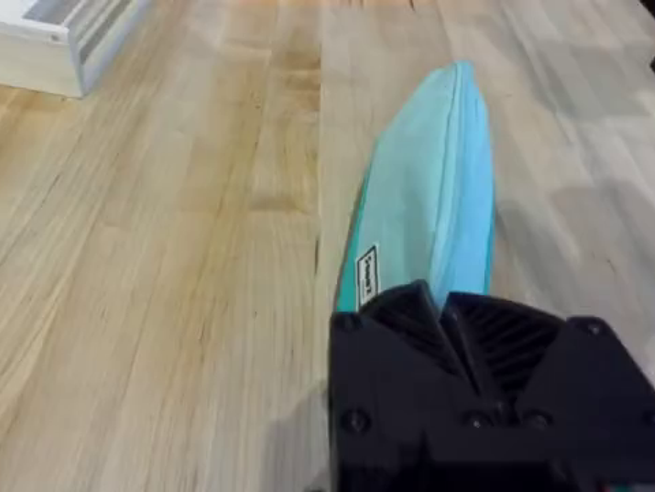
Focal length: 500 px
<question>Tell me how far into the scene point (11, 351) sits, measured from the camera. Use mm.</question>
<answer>247mm</answer>
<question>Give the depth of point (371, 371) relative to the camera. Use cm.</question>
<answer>12.2cm</answer>
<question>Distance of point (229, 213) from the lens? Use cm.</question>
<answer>32.7cm</answer>
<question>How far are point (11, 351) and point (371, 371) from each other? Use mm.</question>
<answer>211mm</answer>
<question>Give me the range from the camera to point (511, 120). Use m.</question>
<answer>0.452m</answer>
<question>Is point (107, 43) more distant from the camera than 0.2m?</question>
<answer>Yes</answer>
